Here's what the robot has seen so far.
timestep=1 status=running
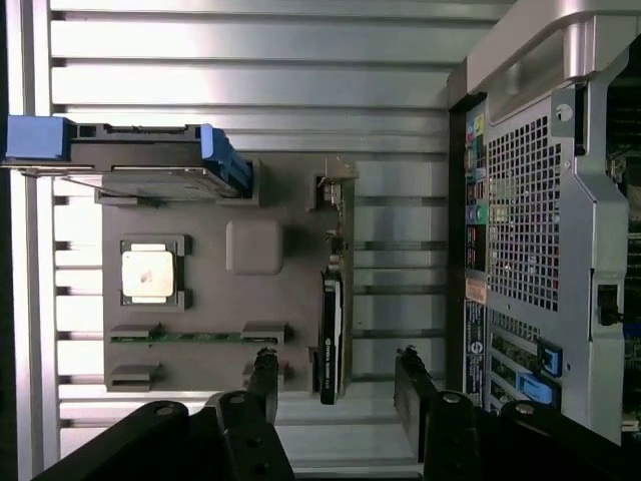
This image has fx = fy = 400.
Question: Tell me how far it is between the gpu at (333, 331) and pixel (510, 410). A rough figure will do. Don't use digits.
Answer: one hundred eighty millimetres

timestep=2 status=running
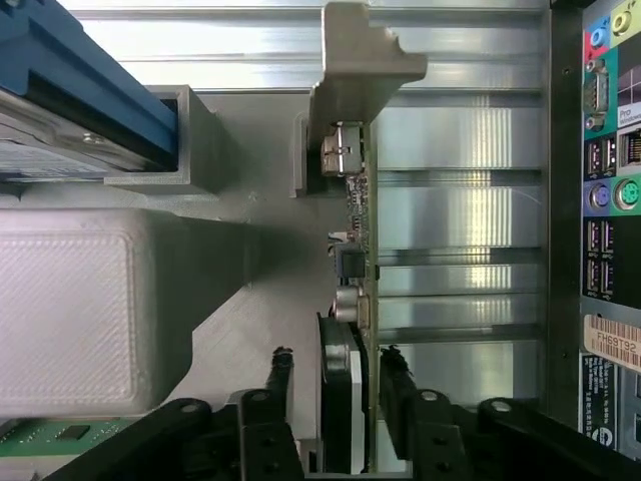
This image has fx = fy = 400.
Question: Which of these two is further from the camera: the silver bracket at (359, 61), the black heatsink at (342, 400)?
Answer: the black heatsink

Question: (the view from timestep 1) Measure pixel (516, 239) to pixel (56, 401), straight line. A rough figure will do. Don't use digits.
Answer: four hundred five millimetres

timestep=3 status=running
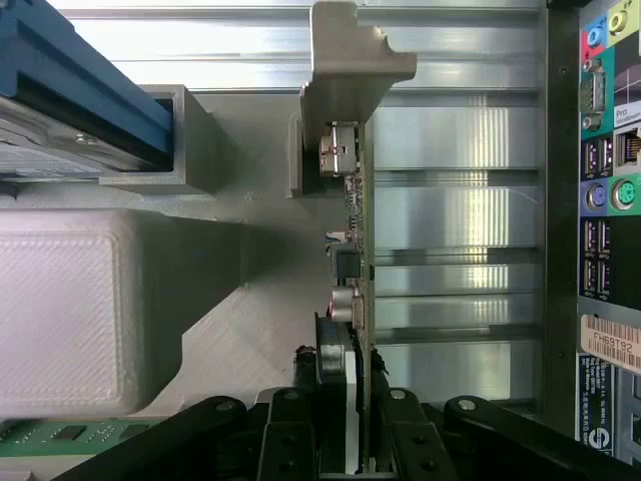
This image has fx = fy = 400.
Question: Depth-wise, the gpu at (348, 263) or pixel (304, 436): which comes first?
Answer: pixel (304, 436)

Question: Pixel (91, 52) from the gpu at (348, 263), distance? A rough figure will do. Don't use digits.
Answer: ninety-one millimetres

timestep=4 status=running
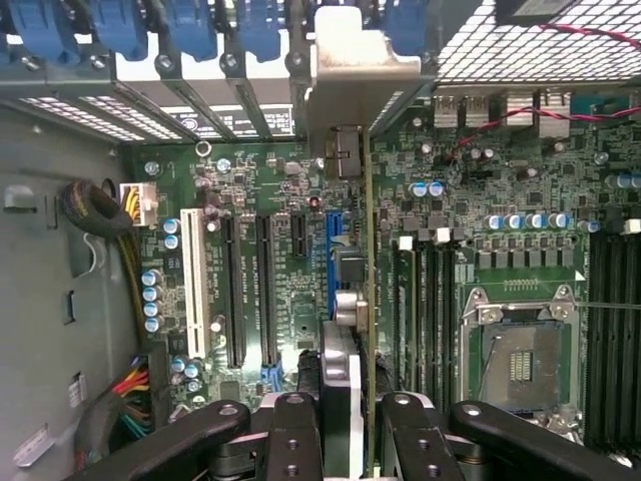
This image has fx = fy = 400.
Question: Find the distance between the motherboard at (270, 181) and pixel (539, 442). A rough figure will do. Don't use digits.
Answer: one hundred eighty-five millimetres

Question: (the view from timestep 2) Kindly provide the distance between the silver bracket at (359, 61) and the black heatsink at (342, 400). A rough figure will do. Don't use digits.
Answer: eighty-nine millimetres

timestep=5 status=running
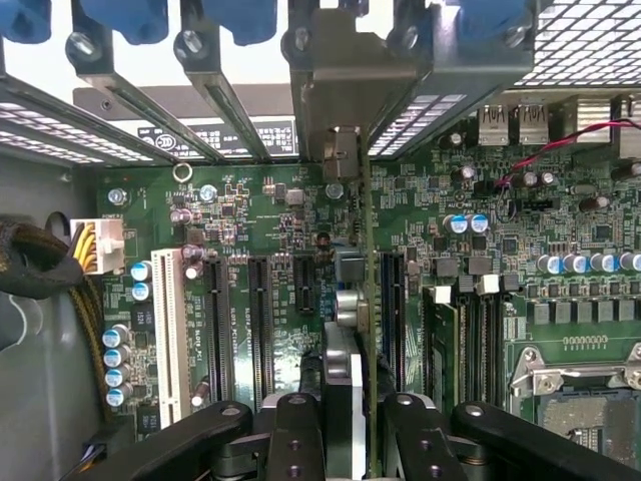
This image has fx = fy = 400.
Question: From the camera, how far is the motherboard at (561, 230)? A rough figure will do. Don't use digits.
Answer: one hundred eighty-eight millimetres

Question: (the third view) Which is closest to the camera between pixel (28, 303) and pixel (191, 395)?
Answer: pixel (28, 303)

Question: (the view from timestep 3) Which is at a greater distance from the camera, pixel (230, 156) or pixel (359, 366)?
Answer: pixel (230, 156)

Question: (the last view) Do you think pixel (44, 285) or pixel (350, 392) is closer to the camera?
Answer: pixel (350, 392)

